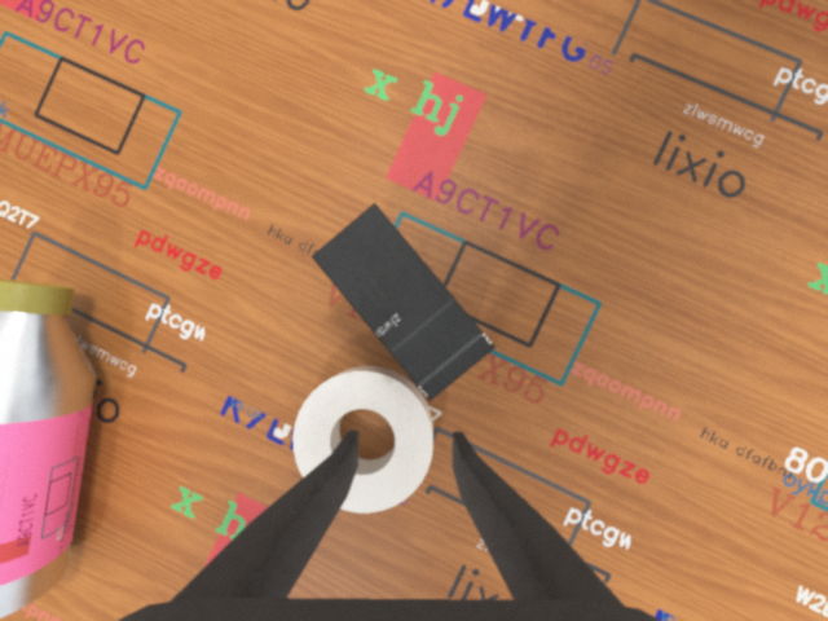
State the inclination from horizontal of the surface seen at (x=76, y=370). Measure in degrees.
82

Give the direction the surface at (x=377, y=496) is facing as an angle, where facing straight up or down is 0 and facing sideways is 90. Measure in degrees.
0

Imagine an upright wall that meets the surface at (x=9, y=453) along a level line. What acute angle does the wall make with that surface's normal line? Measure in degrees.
50

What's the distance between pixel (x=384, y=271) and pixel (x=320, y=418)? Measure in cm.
10

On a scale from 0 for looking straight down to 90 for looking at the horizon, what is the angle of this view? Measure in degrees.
3

